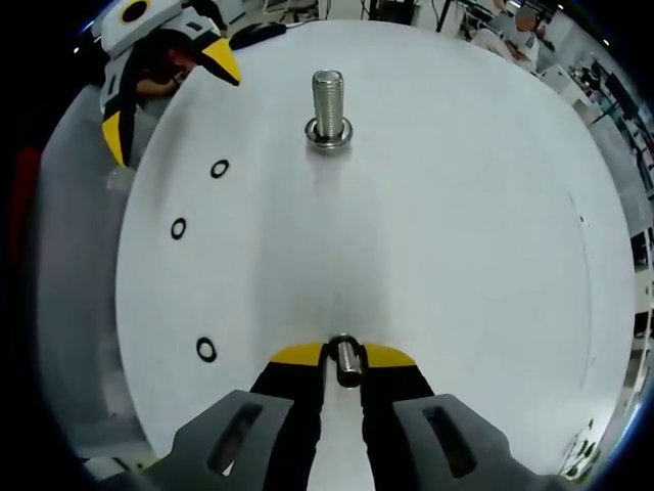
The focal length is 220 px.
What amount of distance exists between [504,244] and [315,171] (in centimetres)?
16.5

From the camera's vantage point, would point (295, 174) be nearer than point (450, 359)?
No

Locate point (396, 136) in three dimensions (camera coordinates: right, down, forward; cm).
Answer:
(5.3, -9.7, 16.3)

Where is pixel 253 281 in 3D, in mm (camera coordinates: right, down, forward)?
(-54, 21, 136)

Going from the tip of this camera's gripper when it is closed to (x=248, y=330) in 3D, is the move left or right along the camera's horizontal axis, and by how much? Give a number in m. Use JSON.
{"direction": "left", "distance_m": 0.061}

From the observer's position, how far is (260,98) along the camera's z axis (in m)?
0.179

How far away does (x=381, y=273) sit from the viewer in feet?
0.449

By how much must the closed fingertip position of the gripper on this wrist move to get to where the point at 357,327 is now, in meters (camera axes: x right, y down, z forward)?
(0.010, -0.013, 0.004)

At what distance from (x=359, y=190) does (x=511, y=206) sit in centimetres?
14.6

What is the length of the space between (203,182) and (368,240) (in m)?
0.145

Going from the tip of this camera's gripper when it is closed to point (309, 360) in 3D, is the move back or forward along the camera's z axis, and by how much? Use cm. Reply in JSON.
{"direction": "back", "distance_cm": 4.5}

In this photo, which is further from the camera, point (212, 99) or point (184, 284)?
point (212, 99)

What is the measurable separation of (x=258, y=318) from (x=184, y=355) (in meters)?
0.076

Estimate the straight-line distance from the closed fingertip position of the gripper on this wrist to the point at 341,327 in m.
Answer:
0.014

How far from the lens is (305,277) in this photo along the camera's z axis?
137 millimetres

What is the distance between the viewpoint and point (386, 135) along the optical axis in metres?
0.163

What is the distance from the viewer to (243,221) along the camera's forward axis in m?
0.146

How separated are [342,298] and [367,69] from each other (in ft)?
0.839

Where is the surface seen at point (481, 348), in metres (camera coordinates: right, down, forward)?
(0.110, 0.073, 0.123)

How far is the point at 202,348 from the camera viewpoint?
0.125 meters

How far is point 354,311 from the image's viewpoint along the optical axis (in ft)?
0.432

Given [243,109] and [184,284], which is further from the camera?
[243,109]

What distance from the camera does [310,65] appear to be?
19.4 centimetres

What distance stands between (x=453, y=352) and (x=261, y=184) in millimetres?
186

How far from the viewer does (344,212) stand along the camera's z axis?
0.481 ft
